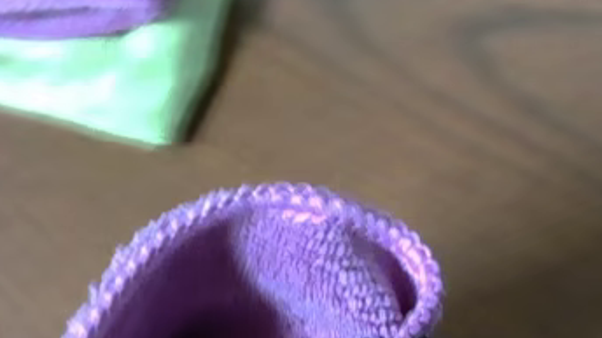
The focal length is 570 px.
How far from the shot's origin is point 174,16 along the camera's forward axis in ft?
0.983

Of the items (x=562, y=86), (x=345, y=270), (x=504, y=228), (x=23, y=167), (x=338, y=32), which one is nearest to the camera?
(x=345, y=270)

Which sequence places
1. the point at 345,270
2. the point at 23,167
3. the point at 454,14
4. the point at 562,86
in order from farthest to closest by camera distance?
the point at 23,167
the point at 454,14
the point at 562,86
the point at 345,270

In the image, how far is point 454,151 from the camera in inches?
9.53

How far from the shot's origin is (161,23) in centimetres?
29.8

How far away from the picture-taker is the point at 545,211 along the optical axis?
8.41 inches

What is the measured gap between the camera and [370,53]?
0.940ft

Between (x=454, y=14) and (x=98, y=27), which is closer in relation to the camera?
(x=454, y=14)

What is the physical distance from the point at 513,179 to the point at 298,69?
5.04 inches

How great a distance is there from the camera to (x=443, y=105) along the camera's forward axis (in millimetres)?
255

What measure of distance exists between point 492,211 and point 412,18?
0.117 m

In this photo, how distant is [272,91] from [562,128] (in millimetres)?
145

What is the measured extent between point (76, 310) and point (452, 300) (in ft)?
0.564

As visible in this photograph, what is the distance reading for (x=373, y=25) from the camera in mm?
295

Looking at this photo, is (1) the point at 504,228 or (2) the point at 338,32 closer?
(1) the point at 504,228

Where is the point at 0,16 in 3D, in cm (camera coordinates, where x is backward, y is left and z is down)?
(-30.8, 14.7, -7.6)

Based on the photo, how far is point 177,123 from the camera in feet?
0.967

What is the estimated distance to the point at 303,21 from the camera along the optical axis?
31.5 centimetres

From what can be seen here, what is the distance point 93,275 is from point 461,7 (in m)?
0.220

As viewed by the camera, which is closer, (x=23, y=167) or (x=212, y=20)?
(x=212, y=20)

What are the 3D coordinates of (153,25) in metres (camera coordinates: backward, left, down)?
(-0.298, 0.072, -0.071)

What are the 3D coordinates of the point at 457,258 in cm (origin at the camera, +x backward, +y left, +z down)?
(-21.8, -6.2, 3.5)

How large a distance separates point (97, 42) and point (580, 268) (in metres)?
0.254
